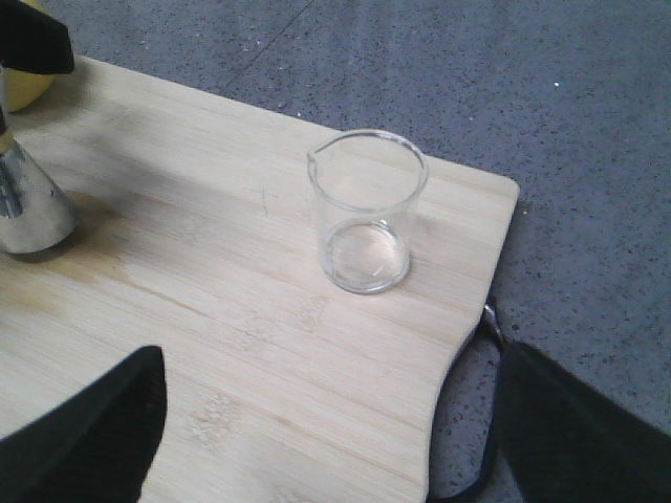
**Question:** Based on this photo, what's the distance between the surface at <278, 158> and the surface at <130, 165>? Use centimeters. Use a full sentence.
**Answer:** The distance from the surface at <278, 158> to the surface at <130, 165> is 8.4 centimetres.

**Question:** please estimate depth for the surface at <379, 262>
Use centimeters. Use a full sentence.
**Answer:** The surface at <379, 262> lies at roughly 24.3 centimetres from the camera.

**Question:** Please tell me the depth of the surface at <8, 89> as seen from the camera. Use centimeters. Use a full sentence.
**Answer:** Along the camera's viewing axis, the surface at <8, 89> is 29.8 centimetres out.

**Question:** Calculate the distance from the surface at <379, 262> to the surface at <128, 135>. Use centimeters. Use a full sentence.
**Answer:** The Euclidean distance from the surface at <379, 262> to the surface at <128, 135> measures 17.7 centimetres.

**Question:** Is the separation between the surface at <472, 203> and the camera under 40 centimetres? (yes/no)
**Answer:** Yes.

**Question:** From the camera, how far is the surface at <130, 165>? Use centimeters. Use a full sentence.
**Answer:** The surface at <130, 165> sits 29.5 centimetres from the camera.

